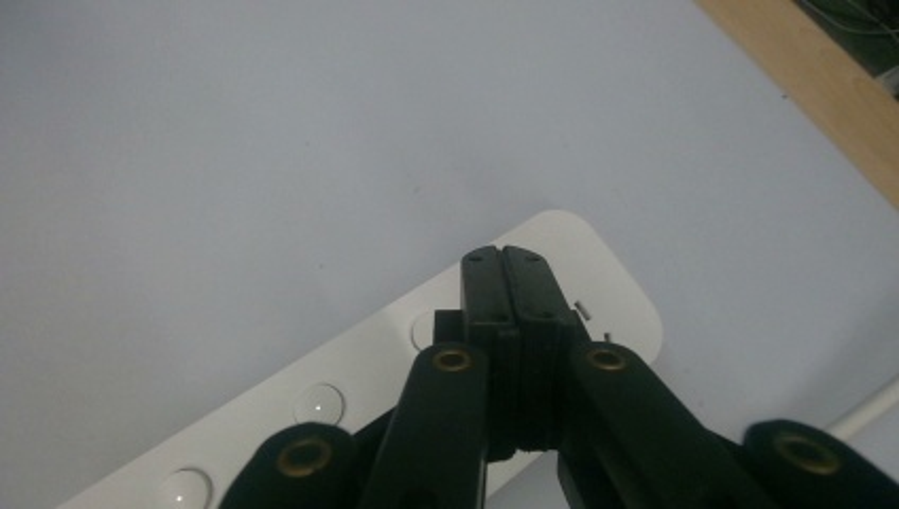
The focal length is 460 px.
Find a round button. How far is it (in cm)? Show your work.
Pixel: (316, 408)
Endpoints: (295, 404), (344, 404)
Apparent span = 344 − 295 = 49 px
True span ≈ 1.5 cm
Distance from the camera = focal length × true span ÷ apparent span = 460 × 1.5 ÷ 49 = 14.1 cm
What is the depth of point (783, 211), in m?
0.238
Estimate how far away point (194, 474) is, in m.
0.132
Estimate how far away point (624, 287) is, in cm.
17.4
